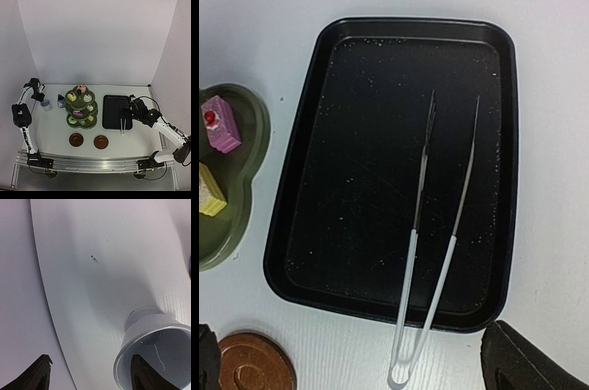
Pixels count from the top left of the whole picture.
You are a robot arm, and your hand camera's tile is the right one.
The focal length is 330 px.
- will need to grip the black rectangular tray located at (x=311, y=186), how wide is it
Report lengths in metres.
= 0.240
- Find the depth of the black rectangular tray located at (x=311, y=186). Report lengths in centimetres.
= 36.6
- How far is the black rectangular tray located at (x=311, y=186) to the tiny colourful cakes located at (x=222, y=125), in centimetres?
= 13.1
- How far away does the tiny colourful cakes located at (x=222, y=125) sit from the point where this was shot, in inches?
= 14.7
